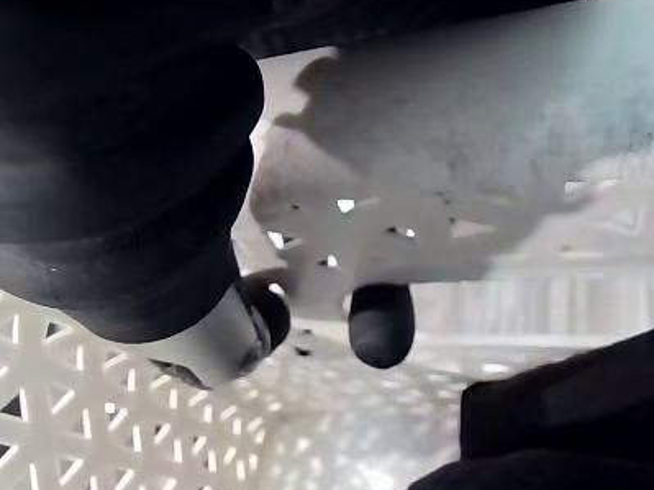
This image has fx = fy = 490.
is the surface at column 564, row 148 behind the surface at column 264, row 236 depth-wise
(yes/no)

no

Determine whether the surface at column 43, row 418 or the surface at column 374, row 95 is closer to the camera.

surface at column 374, row 95

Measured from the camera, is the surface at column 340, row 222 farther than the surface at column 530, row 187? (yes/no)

yes

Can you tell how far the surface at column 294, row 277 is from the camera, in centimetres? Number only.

11.9

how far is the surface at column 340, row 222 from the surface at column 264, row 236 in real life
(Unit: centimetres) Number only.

2.0

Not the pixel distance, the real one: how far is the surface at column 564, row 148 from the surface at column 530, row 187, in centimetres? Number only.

0.7

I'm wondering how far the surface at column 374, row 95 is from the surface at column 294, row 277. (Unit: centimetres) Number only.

5.2

